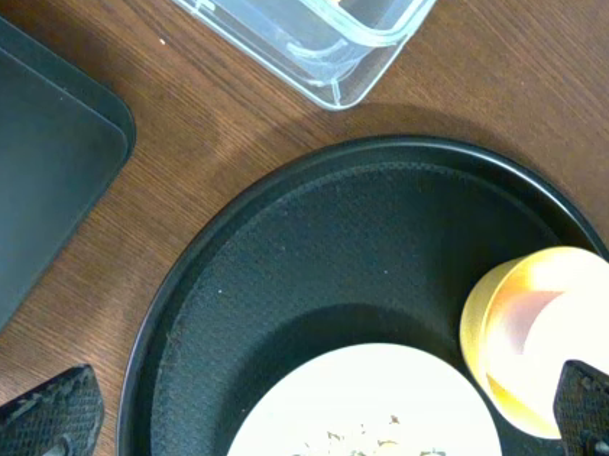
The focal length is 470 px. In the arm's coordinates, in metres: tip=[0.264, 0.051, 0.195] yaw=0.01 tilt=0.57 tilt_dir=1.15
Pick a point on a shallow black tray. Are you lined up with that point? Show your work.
Shallow black tray: at (2, 135)
Going straight down, the gripper lands at: (246, 294)
Gap right in the picture ≈ -0.137 m
Gap up in the picture ≈ 0.090 m
Picture right, in the arm's axes = (cos(yaw), sin(yaw)) = (cos(0.01), sin(0.01)) = (1.000, 0.010)
Picture up, in the arm's axes = (-sin(yaw), cos(yaw)) = (-0.010, 1.000)
Move = gap right × picture right + gap up × picture up = -0.137 × (1.000, 0.010) + 0.090 × (-0.010, 1.000) = (-0.138, 0.089) m
New position = tip + move = (0.264, 0.051) + (-0.138, 0.089) = (0.126, 0.140) m
Length of the move = √((-0.138)² + 0.089²) = 0.164 m
Lined up (within 0.02 m)? 0.164 ≥ 0.02, so no
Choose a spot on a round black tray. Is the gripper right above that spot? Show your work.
Round black tray: at (342, 256)
Going straight down, the gripper lands at: (246, 294)
Gap right in the picture ≈ 0.061 m
Gap up in the picture ≈ 0.024 m
Picture right, in the arm's axes = (cos(yaw), sin(yaw)) = (cos(0.01), sin(0.01)) = (1.000, 0.010)
Picture up, in the arm's axes = (-sin(yaw), cos(yaw)) = (-0.010, 1.000)
Move = gap right × picture right + gap up × picture up = 0.061 × (1.000, 0.010) + 0.024 × (-0.010, 1.000) = (0.061, 0.025) m
New position = tip + move = (0.264, 0.051) + (0.061, 0.025) = (0.325, 0.076) m
Length of the move = √(0.061² + 0.025²) = 0.066 m
Lined up (within 0.02 m)? 0.066 ≥ 0.02, so no
